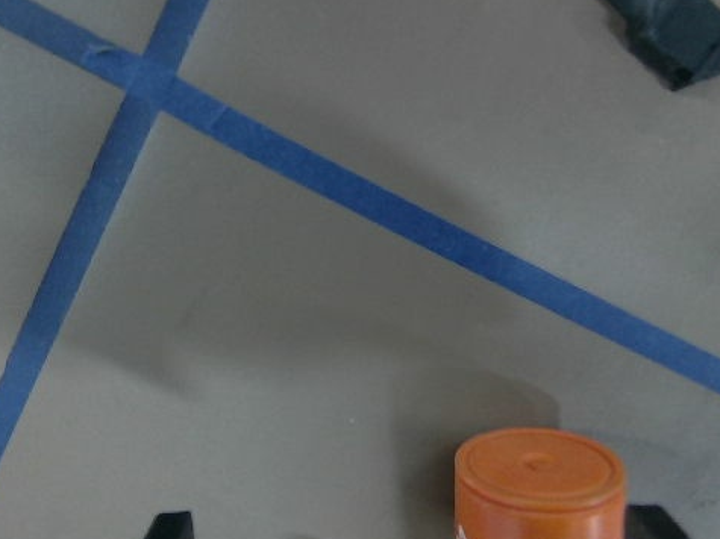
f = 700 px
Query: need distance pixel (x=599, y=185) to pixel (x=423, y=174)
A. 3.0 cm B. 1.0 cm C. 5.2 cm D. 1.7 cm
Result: C
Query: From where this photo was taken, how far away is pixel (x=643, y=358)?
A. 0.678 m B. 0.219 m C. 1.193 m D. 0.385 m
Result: B
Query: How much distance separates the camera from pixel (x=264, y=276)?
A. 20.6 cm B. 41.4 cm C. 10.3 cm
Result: A
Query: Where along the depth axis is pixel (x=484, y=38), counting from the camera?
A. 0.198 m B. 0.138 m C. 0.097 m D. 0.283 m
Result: A
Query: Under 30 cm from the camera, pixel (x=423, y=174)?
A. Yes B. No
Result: A
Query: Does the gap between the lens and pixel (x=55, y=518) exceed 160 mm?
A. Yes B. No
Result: A
